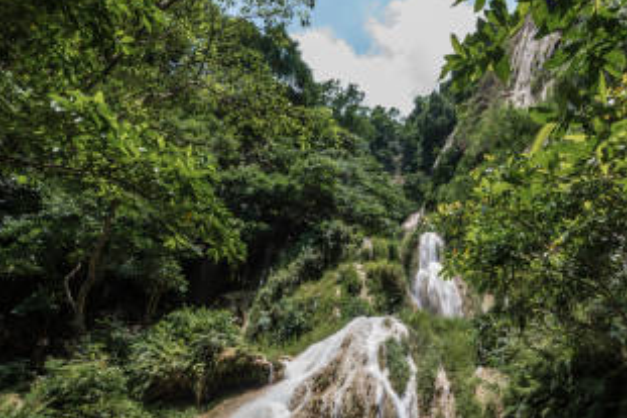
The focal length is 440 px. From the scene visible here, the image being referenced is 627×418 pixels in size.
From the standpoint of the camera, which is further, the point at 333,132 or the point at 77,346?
the point at 77,346

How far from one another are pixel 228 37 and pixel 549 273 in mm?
7075

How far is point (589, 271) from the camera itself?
5.93 metres

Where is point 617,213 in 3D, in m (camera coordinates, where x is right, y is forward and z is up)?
(3.83, 5.28, -0.09)

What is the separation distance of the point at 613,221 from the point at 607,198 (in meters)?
0.32

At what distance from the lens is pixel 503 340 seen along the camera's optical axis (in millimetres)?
9287

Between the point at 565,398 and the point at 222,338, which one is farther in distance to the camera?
the point at 222,338

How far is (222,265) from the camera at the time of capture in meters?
20.6

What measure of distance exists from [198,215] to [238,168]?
16.7 m

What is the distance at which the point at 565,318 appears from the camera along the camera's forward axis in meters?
6.23

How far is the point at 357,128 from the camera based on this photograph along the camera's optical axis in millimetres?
34793

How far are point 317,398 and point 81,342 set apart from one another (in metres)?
7.68

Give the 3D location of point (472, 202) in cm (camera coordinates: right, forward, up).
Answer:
(222, 596, 3)

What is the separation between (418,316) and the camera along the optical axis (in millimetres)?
13095

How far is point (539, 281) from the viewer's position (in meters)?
6.07

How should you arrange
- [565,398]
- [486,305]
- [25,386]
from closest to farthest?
[565,398] < [25,386] < [486,305]

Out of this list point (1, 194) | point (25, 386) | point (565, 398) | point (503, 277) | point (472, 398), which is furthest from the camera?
point (1, 194)

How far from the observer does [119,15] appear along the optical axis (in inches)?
143

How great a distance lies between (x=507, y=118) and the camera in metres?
17.3

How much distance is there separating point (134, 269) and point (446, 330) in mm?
10542

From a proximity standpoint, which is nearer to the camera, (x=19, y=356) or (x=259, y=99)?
(x=259, y=99)

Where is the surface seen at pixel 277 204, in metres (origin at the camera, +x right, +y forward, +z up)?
(-1.52, 20.51, -0.04)

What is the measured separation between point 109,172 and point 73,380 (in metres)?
8.95
